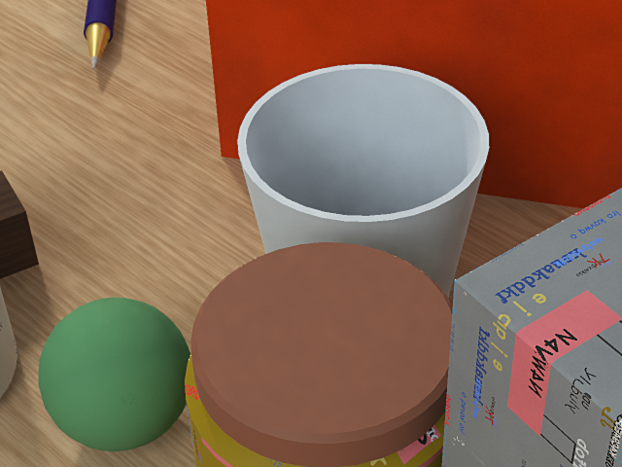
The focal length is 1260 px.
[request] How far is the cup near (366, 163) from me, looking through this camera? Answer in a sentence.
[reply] The z-distance from the camera to the cup near (366, 163) is 0.514 m.
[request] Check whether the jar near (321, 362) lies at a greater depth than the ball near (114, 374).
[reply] No.
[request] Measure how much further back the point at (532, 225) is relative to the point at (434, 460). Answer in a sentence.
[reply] The depth of the point at (532, 225) exceeds that of the point at (434, 460) by 0.190 m.
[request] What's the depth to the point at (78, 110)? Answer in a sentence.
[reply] The camera's distance to the point at (78, 110) comes out to 0.636 m.
